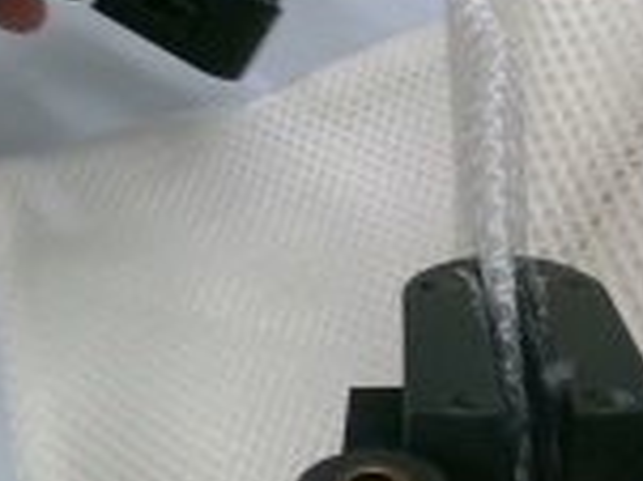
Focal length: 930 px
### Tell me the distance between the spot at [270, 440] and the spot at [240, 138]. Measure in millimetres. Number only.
109

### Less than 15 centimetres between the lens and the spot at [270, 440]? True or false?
false

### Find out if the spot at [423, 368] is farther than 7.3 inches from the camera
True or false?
false

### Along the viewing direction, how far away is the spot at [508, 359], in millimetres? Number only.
93

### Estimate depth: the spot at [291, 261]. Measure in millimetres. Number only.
267

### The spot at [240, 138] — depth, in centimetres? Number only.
30.2

